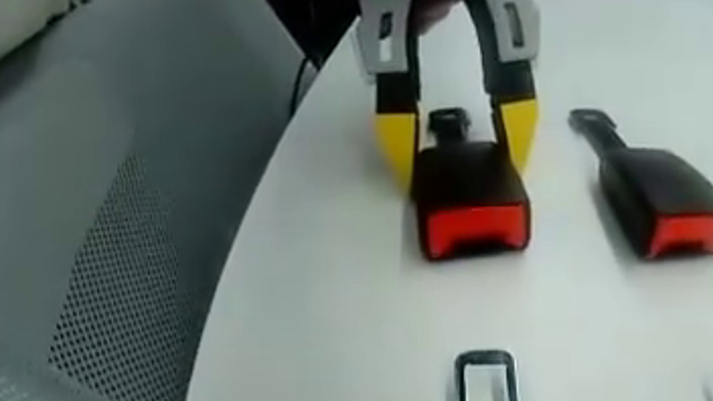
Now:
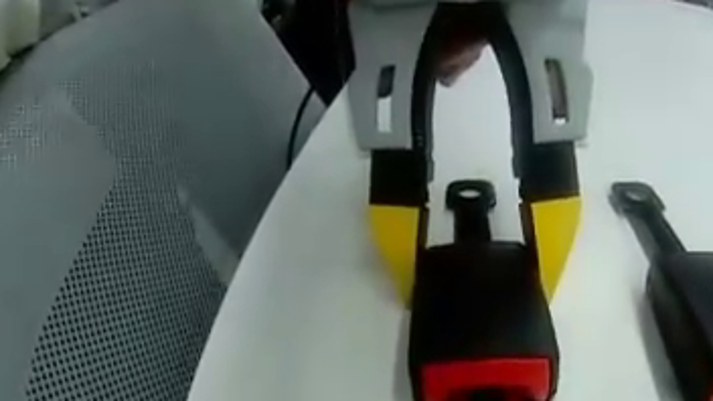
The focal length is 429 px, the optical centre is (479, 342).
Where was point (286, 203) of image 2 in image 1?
[293, 140]
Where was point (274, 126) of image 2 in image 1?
[278, 82]
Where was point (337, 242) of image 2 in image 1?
[341, 162]
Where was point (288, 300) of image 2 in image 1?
[303, 205]
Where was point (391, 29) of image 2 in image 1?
out of view
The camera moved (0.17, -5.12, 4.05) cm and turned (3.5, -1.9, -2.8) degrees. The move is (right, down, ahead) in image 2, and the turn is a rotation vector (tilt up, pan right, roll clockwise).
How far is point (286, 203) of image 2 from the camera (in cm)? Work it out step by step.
In image 1: (293, 140)
Lens distortion: too large to triangulate
Depth ≈ 24.8 cm
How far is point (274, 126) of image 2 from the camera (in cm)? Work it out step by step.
In image 1: (278, 82)
Lens distortion: too large to triangulate
Depth ≈ 27.7 cm
